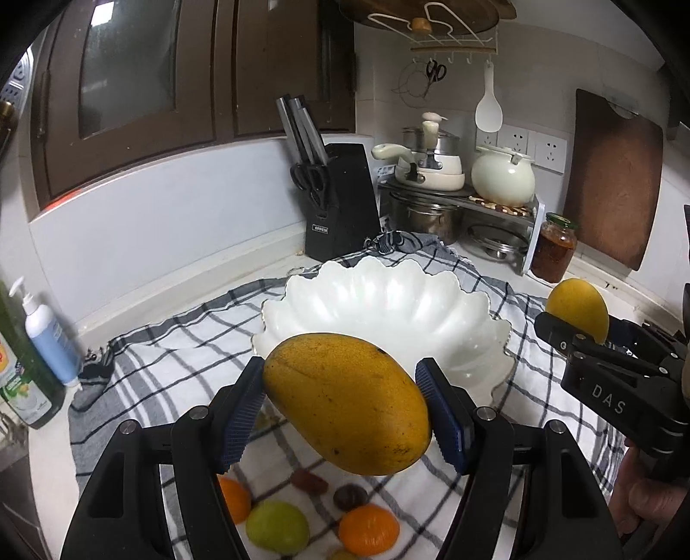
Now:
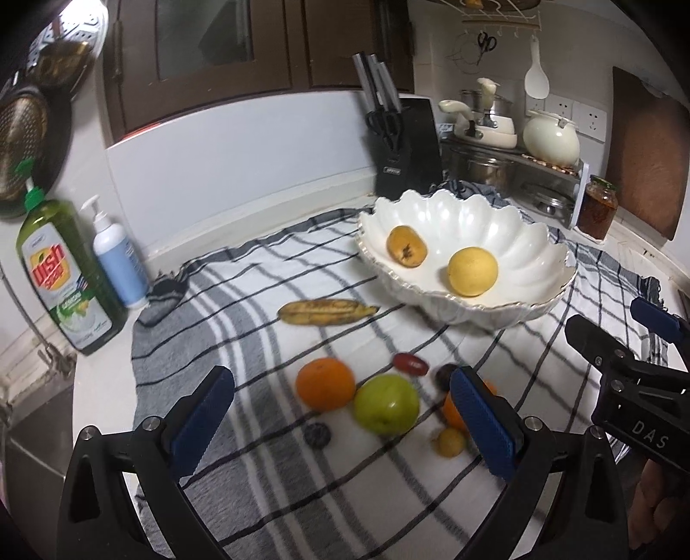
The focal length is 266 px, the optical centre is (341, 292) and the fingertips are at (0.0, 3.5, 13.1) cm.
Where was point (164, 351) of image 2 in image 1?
[95, 440]
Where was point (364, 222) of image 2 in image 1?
[268, 314]
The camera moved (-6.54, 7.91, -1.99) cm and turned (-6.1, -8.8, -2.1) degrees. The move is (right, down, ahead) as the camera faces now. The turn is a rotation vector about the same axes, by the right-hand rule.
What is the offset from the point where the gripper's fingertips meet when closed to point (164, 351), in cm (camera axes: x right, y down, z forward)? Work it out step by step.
Same point in image 1: (95, 440)
Lens distortion: too large to triangulate
Estimated depth ≈ 25.6 cm
Right of the camera ≈ -20.9 cm
Down from the camera ≈ 6.9 cm
From the fingertips = (right, down, depth) − fingertips = (-20.9, 6.9, 25.6) − (0.0, 3.5, 13.1) = (-20.9, 3.4, 12.5) cm
Would closing now pinch that exact spot? no
